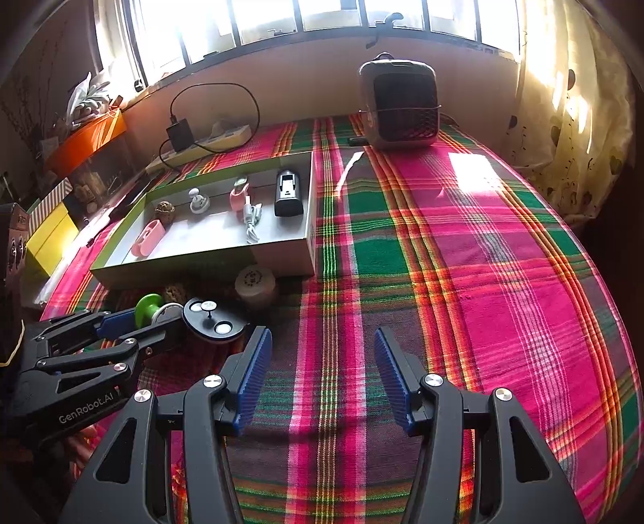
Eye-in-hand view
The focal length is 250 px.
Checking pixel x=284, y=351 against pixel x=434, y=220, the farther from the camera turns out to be pixel x=434, y=220.
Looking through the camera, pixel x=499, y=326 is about 129 mm away.
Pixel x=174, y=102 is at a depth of 437 mm.
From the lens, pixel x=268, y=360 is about 109 mm away.
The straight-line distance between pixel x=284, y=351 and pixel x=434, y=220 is 166 mm.
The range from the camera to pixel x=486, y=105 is 409 mm.
